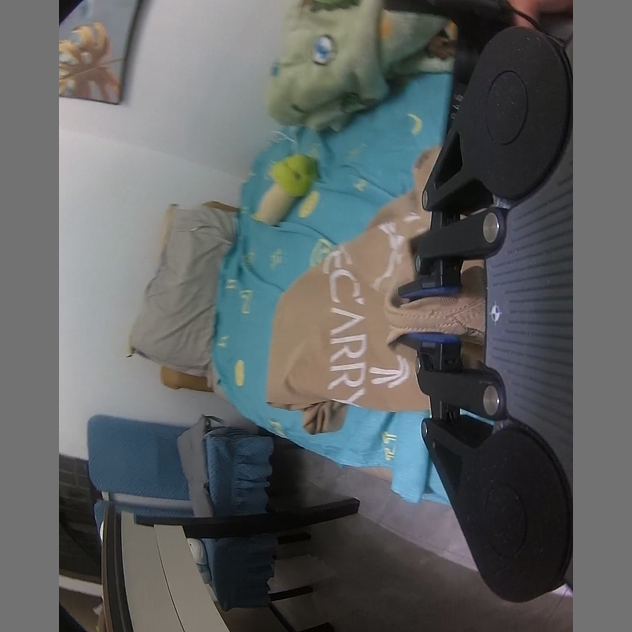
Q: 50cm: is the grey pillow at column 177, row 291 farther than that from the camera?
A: Yes
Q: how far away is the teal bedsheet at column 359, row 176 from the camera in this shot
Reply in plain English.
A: Somewhere near 45.7cm.
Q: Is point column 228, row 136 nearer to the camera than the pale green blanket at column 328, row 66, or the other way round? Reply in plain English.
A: The pale green blanket at column 328, row 66 is nearer.
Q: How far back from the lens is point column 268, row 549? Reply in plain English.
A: It's about 88.8cm away.
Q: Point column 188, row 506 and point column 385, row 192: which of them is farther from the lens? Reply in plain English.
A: Point column 188, row 506, it's more distant.
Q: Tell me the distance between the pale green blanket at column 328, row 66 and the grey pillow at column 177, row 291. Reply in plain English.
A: ~93.9cm
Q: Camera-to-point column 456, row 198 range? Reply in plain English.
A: Roughly 7.9cm.
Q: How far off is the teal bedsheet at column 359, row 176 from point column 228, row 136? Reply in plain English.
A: Estimated: 98.2cm.
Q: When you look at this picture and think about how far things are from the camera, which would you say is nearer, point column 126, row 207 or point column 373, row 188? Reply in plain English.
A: point column 373, row 188
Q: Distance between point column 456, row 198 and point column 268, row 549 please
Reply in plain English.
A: Straight line: 131.2cm.
